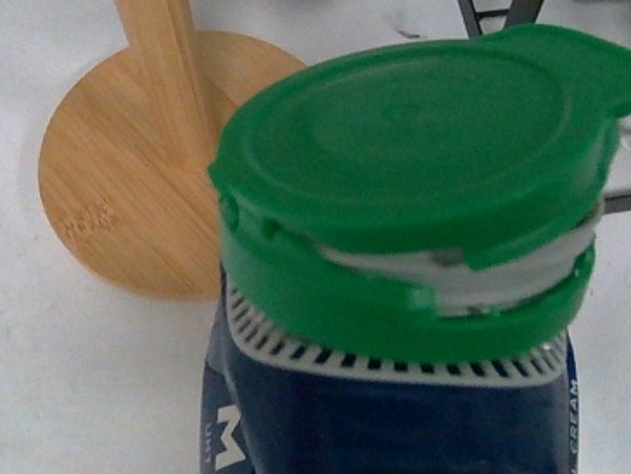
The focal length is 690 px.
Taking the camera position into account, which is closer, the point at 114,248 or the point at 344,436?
the point at 344,436

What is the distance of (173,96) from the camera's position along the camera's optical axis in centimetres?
23.0

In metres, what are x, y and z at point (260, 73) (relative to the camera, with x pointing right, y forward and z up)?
(-0.024, 0.295, 0.070)

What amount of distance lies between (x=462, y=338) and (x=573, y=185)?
28 millimetres

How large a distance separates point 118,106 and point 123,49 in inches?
1.22

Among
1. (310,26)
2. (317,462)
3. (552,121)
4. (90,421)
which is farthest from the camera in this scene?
(310,26)

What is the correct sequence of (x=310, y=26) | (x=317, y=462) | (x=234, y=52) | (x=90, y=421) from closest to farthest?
(x=317, y=462) → (x=90, y=421) → (x=234, y=52) → (x=310, y=26)

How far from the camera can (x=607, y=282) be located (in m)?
0.272

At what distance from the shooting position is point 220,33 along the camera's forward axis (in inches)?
12.00

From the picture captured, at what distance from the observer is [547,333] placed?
77mm

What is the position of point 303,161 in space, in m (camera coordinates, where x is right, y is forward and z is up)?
(-0.002, 0.085, 0.009)

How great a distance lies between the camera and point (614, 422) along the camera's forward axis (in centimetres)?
24.9

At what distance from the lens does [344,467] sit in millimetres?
64

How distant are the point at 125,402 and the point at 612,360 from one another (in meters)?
0.179

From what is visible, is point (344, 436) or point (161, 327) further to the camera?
point (161, 327)

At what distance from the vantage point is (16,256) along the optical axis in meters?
0.273

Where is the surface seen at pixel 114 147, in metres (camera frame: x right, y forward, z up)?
(-0.082, 0.279, 0.037)

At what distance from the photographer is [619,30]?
1.062 feet

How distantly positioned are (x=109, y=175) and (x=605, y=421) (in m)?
0.207

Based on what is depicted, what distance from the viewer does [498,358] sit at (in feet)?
0.237

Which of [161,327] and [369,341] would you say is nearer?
[369,341]

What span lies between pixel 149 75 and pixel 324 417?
177 millimetres
